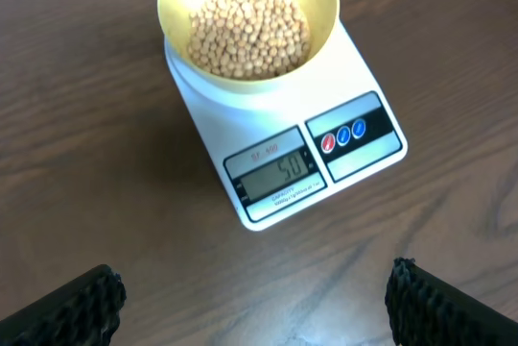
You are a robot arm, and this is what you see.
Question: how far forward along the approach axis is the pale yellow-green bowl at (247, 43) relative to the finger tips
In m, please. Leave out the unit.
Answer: 0.181

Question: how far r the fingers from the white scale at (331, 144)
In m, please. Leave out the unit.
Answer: 0.178

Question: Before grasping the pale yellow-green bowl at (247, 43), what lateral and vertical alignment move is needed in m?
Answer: left: 0.006; up: 0.057

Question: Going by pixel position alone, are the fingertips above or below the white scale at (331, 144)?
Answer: below

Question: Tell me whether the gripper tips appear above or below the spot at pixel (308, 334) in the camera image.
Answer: above

